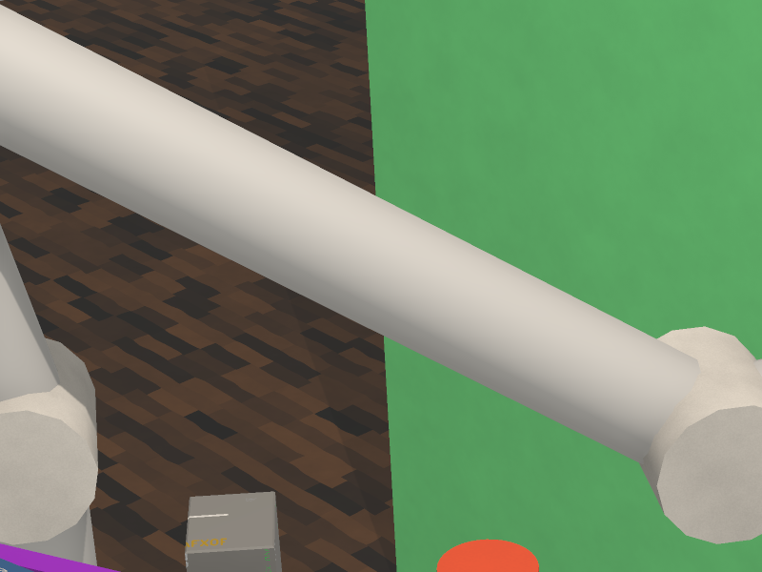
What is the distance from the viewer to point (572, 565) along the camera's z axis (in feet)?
7.094

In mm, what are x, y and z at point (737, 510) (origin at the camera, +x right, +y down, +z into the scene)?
(162, 102, 943)

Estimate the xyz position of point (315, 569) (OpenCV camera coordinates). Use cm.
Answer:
(-7.8, 34.0, 249.4)

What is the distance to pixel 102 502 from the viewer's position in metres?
2.654

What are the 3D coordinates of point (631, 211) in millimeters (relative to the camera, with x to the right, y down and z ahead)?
(231, -69, 1916)

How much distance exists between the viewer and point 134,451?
108.93 inches

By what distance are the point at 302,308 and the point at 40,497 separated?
2.155m

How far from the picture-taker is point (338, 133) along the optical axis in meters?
3.743

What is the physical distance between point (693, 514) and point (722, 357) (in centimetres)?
7.5

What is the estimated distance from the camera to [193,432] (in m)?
2.804

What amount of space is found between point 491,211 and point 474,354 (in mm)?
1156

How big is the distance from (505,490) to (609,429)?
1.279 metres

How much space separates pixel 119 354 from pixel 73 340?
88mm

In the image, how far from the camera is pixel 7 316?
0.948 metres

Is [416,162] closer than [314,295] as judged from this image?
No

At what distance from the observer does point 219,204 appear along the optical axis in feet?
2.951

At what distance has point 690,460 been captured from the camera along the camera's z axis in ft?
3.044

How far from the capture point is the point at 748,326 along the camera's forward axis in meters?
1.848

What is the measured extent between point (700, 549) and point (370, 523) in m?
0.665
